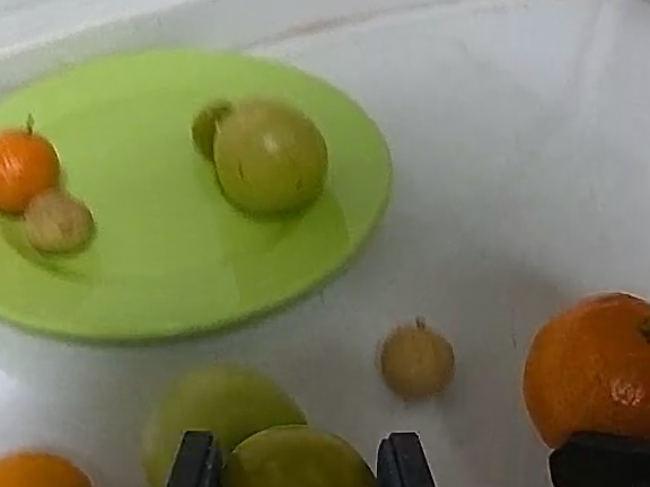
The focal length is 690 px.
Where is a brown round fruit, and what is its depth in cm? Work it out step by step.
Position in the image: (416, 363)
Opposite edges: (389, 336), (444, 391)
Apparent size = √((444 − 389)² + (391 − 336)²) = 78 px
Actual size ≈ 2.8 cm
Depth = focal length × actual size ÷ apparent size = 690 × 2.8 ÷ 78 = 24.8 cm
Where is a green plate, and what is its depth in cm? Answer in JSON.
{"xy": [172, 260], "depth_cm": 28.9}
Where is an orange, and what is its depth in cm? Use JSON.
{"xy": [604, 368], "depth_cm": 13.8}
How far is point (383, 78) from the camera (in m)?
0.425
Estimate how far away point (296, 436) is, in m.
0.114
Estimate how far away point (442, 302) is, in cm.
28.4
